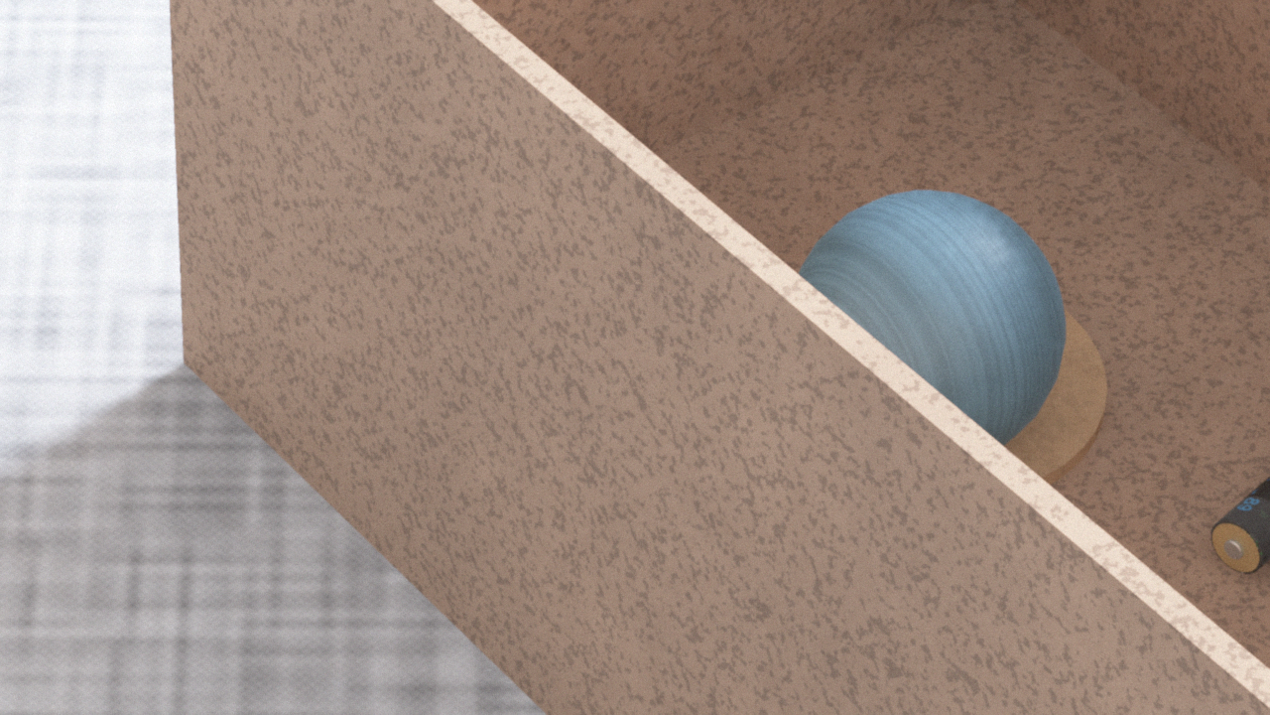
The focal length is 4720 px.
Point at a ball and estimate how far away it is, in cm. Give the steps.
Location: (951, 300)
Opposite edges: (858, 207), (1058, 374)
Size in pixels = √((1058 − 858)² + (374 − 207)²) = 261 px
True size ≈ 5.9 cm
Depth = focal length × true size / size in pixels = 4720 × 5.9 / 261 = 106.7 cm
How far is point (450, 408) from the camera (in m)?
1.02
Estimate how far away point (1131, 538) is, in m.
1.09
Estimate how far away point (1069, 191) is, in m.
1.18
